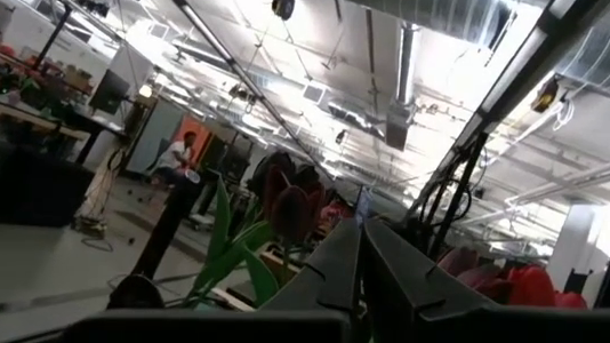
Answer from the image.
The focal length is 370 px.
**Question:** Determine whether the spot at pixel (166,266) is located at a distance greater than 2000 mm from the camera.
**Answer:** yes

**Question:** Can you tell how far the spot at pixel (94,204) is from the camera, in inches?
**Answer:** 163.4 in

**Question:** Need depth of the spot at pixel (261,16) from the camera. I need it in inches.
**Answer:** 179.3 in

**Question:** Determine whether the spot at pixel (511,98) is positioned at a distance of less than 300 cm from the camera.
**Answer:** yes

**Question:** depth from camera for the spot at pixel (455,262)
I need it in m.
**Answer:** 0.336 m

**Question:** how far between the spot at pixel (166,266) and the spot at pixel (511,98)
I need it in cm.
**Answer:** 334.2 cm

